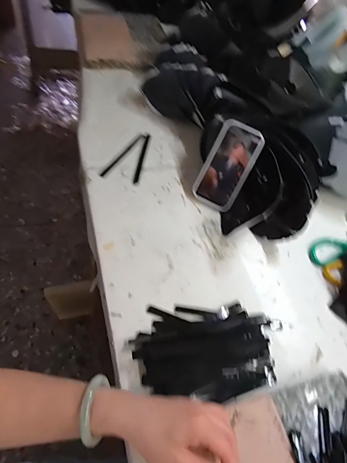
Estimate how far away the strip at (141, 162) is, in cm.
70.6
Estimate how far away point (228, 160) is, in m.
0.634
